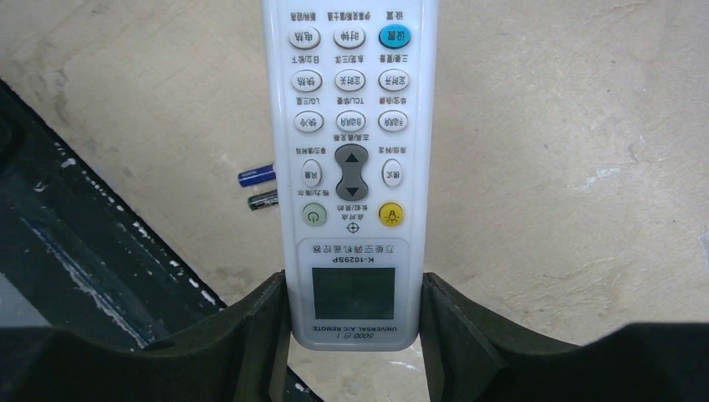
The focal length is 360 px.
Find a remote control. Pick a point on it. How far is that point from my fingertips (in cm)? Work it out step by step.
Where the fingertips would meet: pixel (356, 270), depth ≈ 14.8 cm
Remote control: pixel (350, 49), depth ≈ 9.9 cm
Ahead = object depth − fingertip depth = 9.9 − 14.8 = -4.9 cm
Right of the fingertips ≈ -0.1 cm
Down from the fingertips ≈ -6.9 cm
Straight-line distance = √(ahead² + right² + down²) = √((-4.9)² + (-0.1)² + (-6.9)²) = 8.5 cm
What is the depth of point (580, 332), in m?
0.22
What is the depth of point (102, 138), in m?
0.26
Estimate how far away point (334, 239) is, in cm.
11.9
